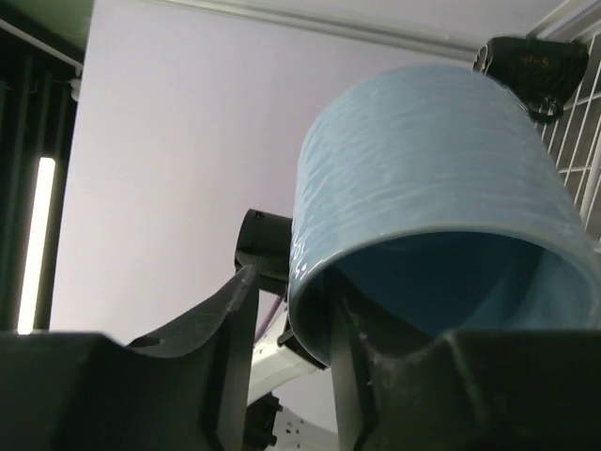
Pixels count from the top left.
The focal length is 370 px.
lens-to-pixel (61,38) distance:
2.07 meters
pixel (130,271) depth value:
0.89 meters
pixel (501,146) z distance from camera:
0.11 meters
